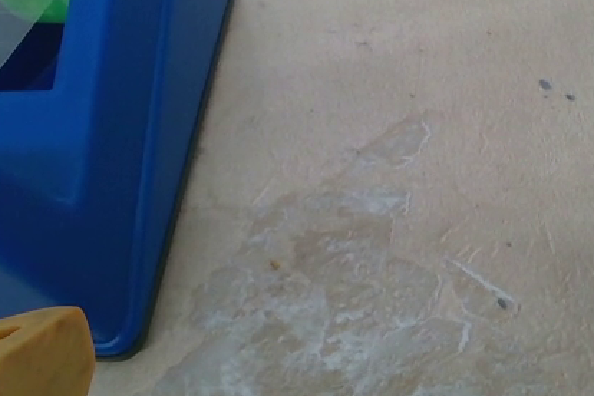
Going by the hand-eye camera, the hand must shift toward the tape dispenser at pixel (55, 79) up.
The left/right displacement of the tape dispenser at pixel (55, 79) relative to the tool tip is 7.7 centimeters to the left.
The approach depth from the fingertips to the tape dispenser at pixel (55, 79) is about 5.7 centimeters.
